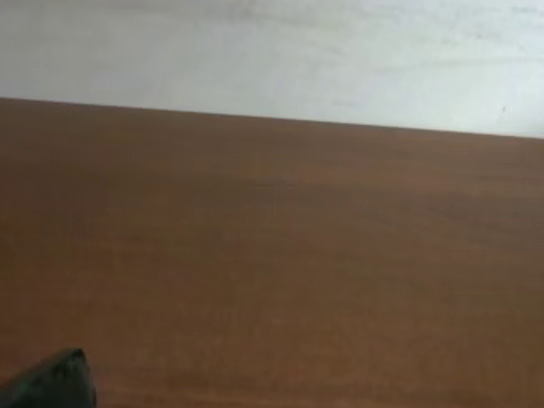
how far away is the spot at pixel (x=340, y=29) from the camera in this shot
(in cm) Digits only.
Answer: 55.3
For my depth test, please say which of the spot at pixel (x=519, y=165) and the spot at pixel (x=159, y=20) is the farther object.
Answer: spot at pixel (x=159, y=20)
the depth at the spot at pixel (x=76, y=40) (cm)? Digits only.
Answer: 63.5
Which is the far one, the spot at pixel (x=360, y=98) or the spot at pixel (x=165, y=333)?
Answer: spot at pixel (x=360, y=98)
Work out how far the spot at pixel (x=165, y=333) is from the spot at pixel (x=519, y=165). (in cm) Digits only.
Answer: 38.7
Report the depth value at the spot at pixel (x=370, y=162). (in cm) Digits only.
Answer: 52.6
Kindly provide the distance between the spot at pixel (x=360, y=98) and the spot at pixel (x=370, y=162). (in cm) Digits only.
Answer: 10.0
